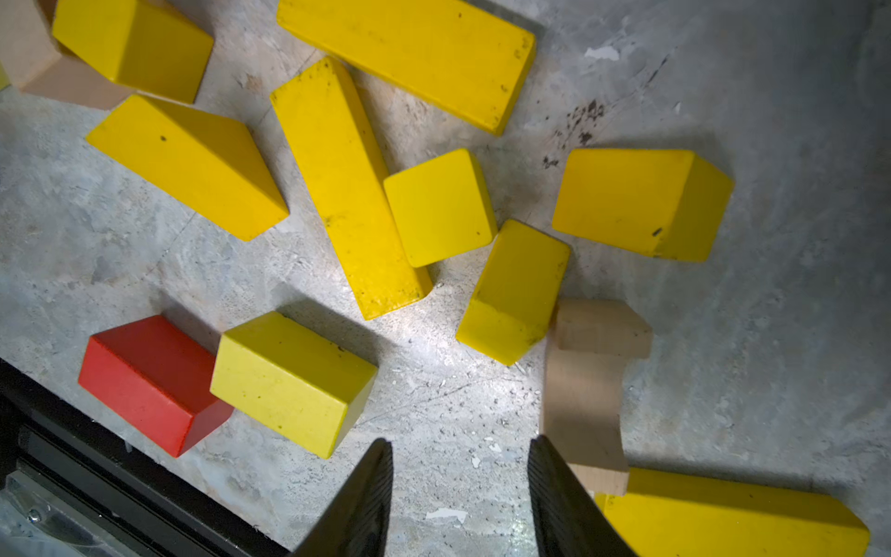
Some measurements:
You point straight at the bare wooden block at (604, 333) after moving five centimetres right and three centimetres up.
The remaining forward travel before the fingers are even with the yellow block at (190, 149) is six centimetres.
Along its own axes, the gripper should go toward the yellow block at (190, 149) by ten centimetres left and eight centimetres up.
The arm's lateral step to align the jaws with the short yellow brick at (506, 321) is two centimetres right.
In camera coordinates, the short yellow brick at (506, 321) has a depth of eleven centimetres.
